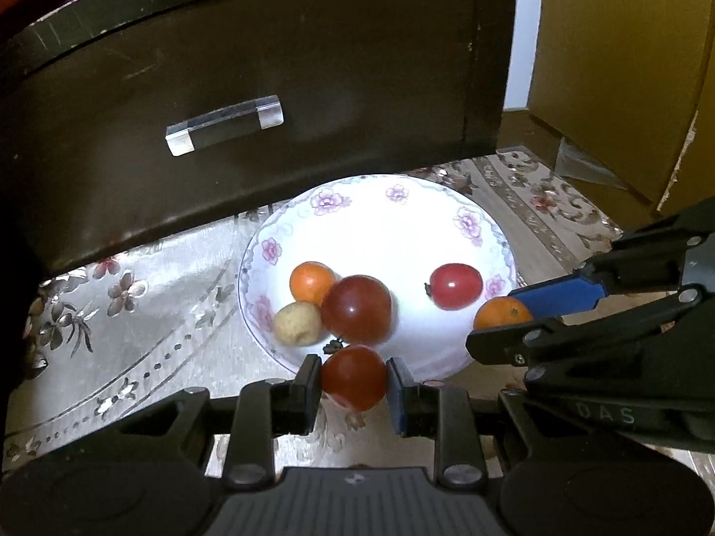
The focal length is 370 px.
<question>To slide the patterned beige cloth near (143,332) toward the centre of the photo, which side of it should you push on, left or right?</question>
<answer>left</answer>
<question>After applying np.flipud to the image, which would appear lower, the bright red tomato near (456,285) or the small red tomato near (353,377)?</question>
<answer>the bright red tomato</answer>
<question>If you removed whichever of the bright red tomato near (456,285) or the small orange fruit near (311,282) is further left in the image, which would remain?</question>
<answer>the bright red tomato</answer>
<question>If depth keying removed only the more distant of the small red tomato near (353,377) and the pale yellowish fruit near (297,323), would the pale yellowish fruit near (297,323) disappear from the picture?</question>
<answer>yes</answer>
